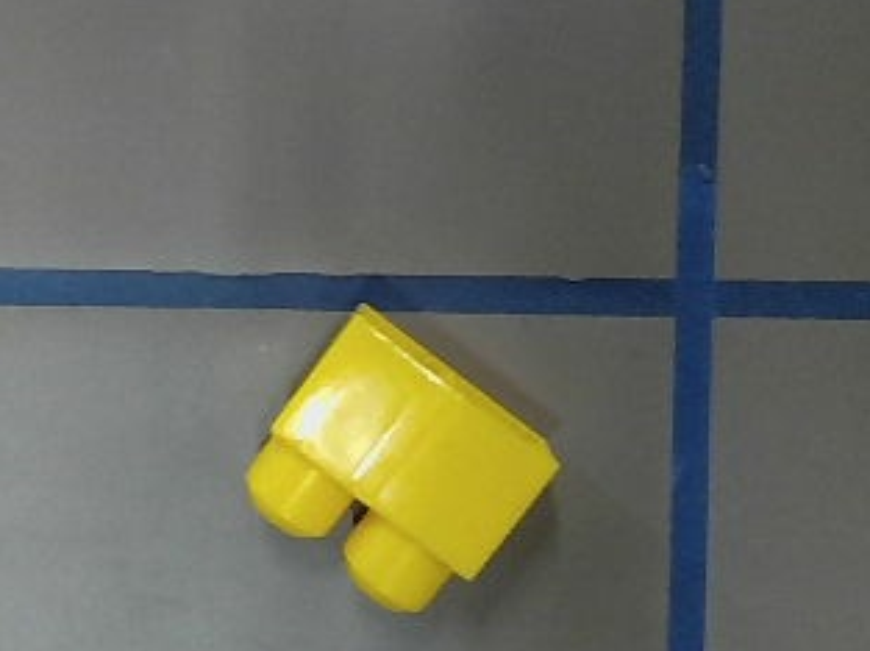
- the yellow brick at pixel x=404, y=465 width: 6.3 centimeters
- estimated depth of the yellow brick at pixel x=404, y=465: 31.9 centimeters
